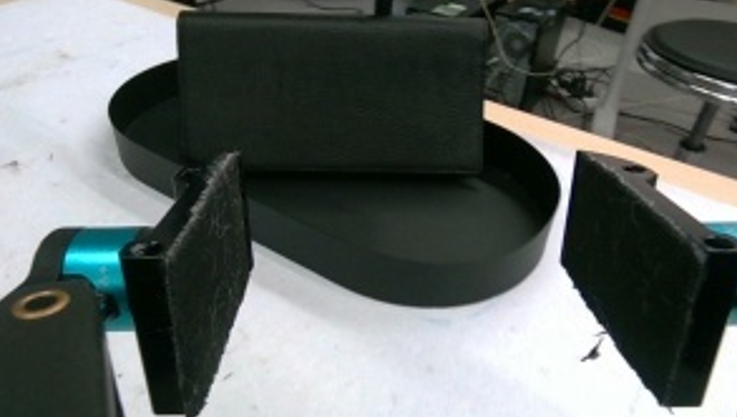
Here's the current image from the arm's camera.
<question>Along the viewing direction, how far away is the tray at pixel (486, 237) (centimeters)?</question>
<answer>31 cm</answer>
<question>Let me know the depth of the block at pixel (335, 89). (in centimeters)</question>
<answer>33 cm</answer>
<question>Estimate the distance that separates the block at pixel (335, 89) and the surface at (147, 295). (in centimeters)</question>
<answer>27 cm</answer>
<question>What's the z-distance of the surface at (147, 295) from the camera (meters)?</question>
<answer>0.07 m</answer>
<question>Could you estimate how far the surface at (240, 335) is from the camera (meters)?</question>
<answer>0.24 m</answer>
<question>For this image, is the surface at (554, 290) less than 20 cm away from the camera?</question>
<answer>Nope</answer>
